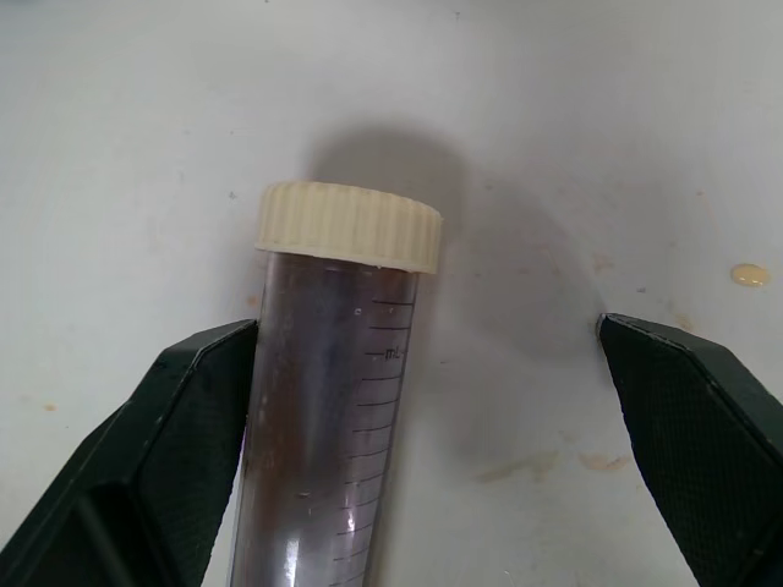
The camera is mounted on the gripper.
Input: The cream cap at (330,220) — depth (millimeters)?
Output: 76
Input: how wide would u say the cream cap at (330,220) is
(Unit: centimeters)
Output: 1.1
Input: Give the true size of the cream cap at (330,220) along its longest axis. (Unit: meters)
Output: 0.031
